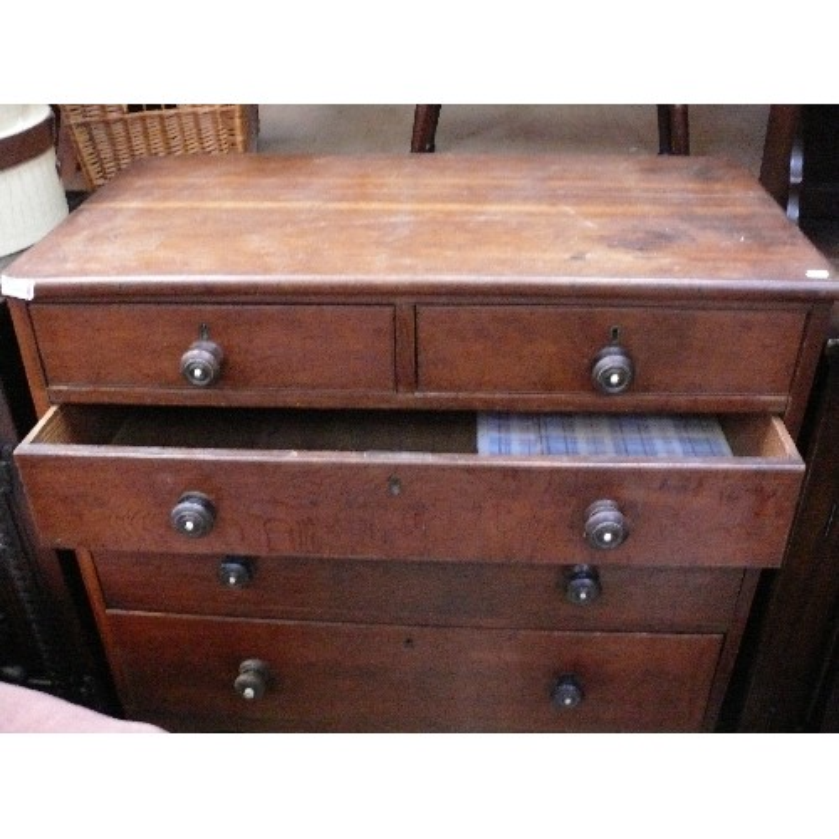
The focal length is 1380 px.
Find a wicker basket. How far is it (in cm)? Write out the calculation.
Pixel: (153, 133)
Edges: (72, 140), (257, 125)
Apparent size = √((257 - 72)² + (140 - 125)²) = 186 px
Actual size ≈ 28.2 cm
Depth = focal length · actual size / apparent size = 1380 · 28.2 / 186 = 209.2 cm
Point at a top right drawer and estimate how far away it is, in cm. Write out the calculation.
Pixel: (611, 349)
Edges: (416, 343), (796, 353)
Apparent size = √((796 - 416)² + (353 - 343)²) = 380 px
Actual size ≈ 44.8 cm
Depth = focal length · actual size / apparent size = 1380 · 44.8 / 380 = 162.7 cm
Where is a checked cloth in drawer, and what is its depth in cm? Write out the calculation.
Pixel: (599, 437)
Edges: (479, 433), (724, 437)
Apparent size = √((724 - 479)² + (437 - 433)²) = 245 px
Actual size ≈ 31.2 cm
Depth = focal length · actual size / apparent size = 1380 · 31.2 / 245 = 175.7 cm
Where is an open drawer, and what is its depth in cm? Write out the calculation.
Pixel: (398, 492)
Edges: (22, 472), (794, 505)
Apparent size = √((794 - 22)² + (505 - 472)²) = 773 px
Actual size ≈ 92.0 cm
Depth = focal length · actual size / apparent size = 1380 · 92.0 / 773 = 164.2 cm
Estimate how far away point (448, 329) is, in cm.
162.3
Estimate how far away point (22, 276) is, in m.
1.62
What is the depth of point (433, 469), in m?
1.60
